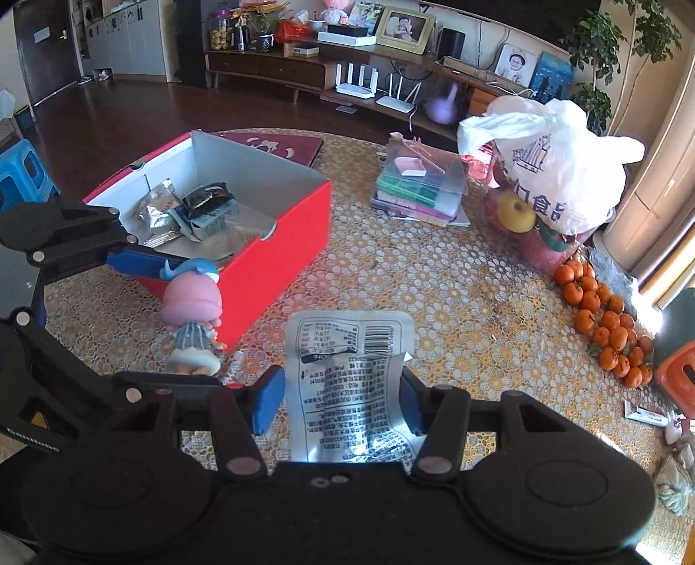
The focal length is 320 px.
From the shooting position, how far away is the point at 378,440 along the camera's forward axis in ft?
0.42

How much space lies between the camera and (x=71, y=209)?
139mm

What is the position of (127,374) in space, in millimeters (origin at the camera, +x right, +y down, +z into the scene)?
(-91, 33, 114)

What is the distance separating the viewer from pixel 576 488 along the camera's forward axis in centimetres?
4.0

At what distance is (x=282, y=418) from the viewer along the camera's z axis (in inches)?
12.00

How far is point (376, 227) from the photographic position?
0.48 metres

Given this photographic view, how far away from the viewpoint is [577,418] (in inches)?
12.43

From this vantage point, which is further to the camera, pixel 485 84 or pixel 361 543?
pixel 485 84

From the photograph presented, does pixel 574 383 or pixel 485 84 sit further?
pixel 485 84

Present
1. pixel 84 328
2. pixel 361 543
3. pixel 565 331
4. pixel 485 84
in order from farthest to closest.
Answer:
pixel 485 84 → pixel 565 331 → pixel 84 328 → pixel 361 543

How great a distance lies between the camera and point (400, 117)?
1.55 metres

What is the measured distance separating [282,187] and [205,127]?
1.76m

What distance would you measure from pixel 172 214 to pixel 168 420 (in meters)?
0.43

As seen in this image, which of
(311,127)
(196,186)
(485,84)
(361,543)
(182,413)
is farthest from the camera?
(311,127)

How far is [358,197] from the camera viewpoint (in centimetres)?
51.7

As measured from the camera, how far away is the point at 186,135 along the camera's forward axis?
42.9 cm

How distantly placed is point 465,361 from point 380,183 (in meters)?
0.29

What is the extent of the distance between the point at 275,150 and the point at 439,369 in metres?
0.47

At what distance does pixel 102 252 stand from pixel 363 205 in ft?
1.37

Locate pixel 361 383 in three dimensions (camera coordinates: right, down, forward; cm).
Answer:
(0.9, 3.8, 13.9)

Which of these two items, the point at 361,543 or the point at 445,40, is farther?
the point at 445,40

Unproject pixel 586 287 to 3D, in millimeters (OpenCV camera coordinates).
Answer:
(402, -15, 419)
